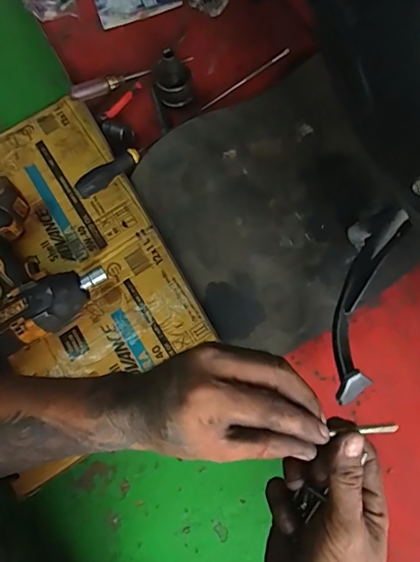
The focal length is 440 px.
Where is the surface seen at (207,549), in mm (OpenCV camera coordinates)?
(-3, 347, 572)

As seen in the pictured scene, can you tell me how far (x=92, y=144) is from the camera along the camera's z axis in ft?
2.682

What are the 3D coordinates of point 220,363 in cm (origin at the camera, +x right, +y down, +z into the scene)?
(0.7, 5.3, 28.6)

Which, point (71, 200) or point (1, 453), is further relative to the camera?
point (71, 200)

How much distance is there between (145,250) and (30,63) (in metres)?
0.659

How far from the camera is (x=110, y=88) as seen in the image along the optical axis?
0.661 metres

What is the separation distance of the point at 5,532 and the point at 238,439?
1.632 feet

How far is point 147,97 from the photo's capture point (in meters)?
0.673

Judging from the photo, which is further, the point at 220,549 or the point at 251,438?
the point at 220,549

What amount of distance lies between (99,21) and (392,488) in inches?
32.01

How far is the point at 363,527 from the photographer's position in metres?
0.283

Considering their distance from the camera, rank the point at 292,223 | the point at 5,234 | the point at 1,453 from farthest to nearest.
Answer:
the point at 5,234
the point at 292,223
the point at 1,453

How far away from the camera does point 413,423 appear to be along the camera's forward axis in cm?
47.0

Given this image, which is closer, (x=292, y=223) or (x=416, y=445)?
(x=416, y=445)

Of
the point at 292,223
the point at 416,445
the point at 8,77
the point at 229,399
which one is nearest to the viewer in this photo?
the point at 229,399

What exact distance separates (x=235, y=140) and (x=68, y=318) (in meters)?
0.359

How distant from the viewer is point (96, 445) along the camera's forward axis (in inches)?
12.58

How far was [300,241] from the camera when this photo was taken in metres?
0.549

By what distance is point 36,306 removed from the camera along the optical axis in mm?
635

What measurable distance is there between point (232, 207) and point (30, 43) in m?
0.864

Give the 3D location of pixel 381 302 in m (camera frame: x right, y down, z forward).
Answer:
(0.203, 0.026, 0.521)

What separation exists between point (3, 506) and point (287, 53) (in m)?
0.789

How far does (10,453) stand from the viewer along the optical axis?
320 millimetres
